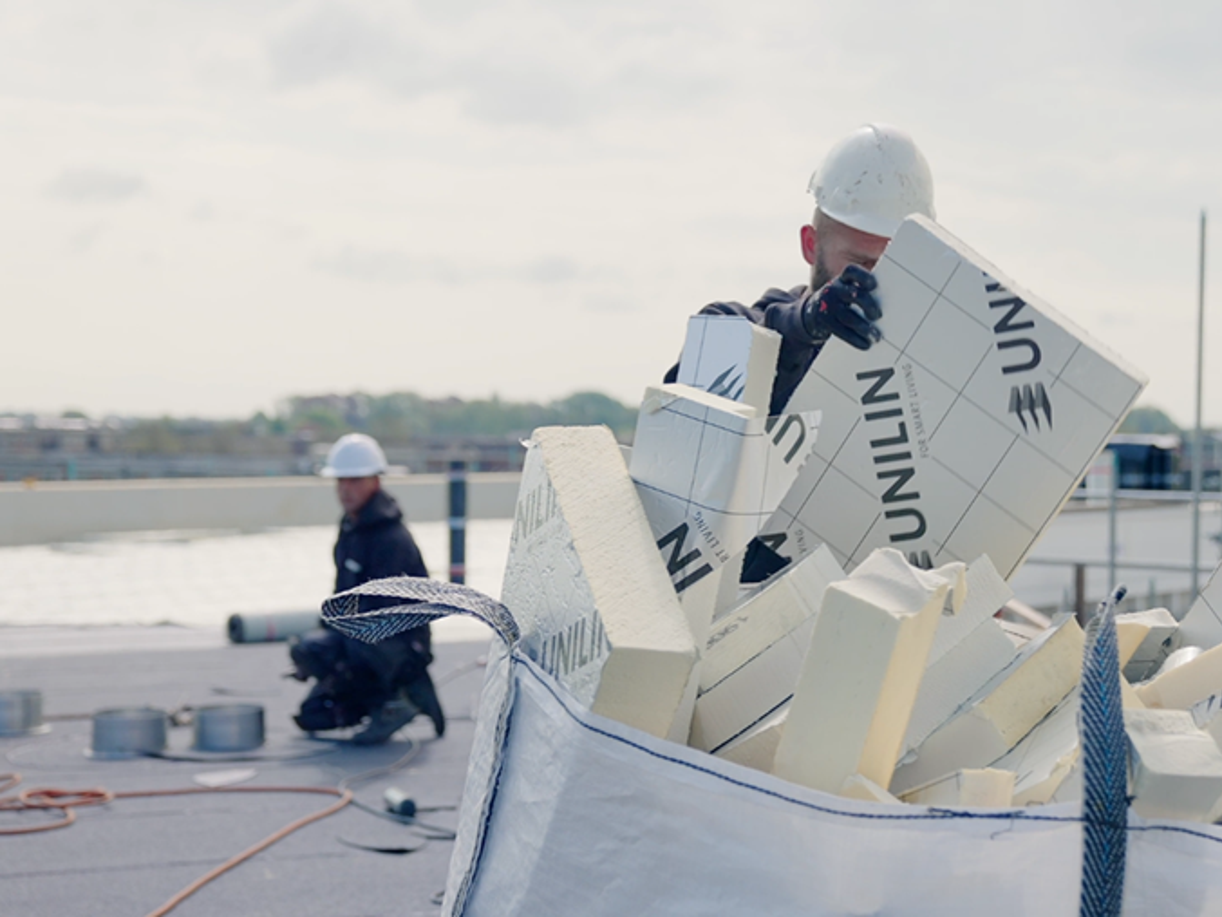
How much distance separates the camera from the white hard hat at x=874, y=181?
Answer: 138.7 in
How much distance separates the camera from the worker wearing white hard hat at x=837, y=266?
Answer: 141.7 in
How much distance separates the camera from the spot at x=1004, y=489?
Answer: 120.3 in
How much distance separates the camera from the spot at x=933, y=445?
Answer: 120.9 in
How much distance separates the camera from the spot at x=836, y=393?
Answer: 123.2 in
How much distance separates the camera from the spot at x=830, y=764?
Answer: 87.8 in
